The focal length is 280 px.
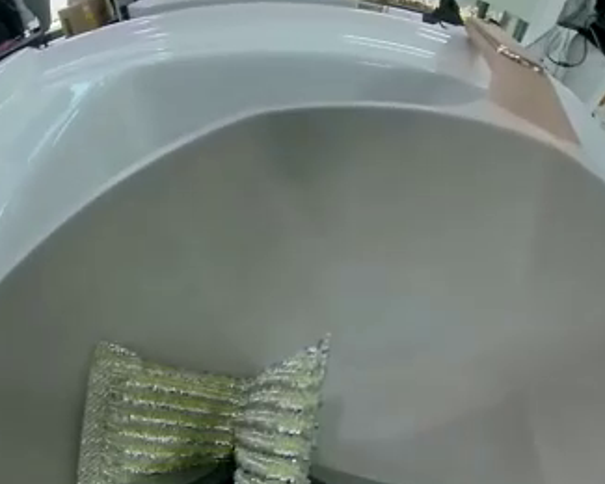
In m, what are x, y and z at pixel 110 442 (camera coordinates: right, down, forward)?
(-0.081, 0.081, 0.081)

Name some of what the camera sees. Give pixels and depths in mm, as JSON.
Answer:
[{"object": "scrubber", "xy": [162, 427], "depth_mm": 86}]

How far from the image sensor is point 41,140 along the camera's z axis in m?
0.125

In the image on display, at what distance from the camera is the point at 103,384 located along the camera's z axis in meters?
0.089

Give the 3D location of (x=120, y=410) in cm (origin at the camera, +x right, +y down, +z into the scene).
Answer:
(-7.5, 6.6, 8.6)

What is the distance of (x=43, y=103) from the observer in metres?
0.125

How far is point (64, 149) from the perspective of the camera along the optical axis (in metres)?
0.130

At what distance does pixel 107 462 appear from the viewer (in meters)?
0.077

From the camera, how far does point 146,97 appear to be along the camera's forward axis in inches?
6.11

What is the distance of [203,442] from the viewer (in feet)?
0.284

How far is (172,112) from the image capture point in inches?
6.18
